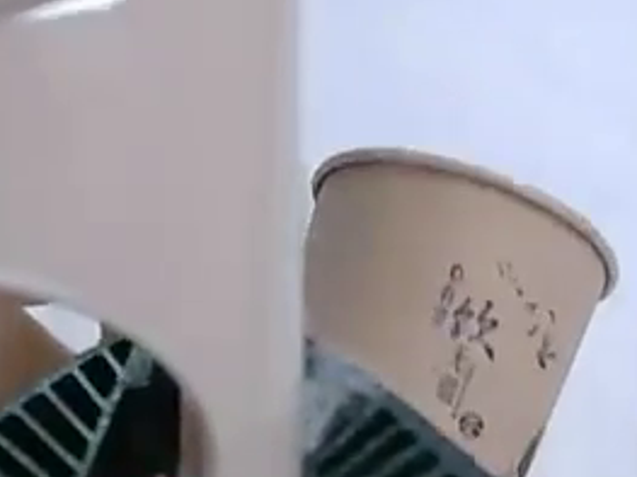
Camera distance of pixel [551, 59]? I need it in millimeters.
340 mm from the camera.
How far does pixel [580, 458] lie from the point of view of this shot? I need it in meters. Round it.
The depth is 0.28 m.
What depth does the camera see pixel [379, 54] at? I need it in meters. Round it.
Around 0.34 m.
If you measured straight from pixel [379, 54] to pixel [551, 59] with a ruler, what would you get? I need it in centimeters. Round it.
About 5 cm apart.
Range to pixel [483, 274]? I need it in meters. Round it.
0.23 m or so.
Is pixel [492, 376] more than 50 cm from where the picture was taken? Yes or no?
No
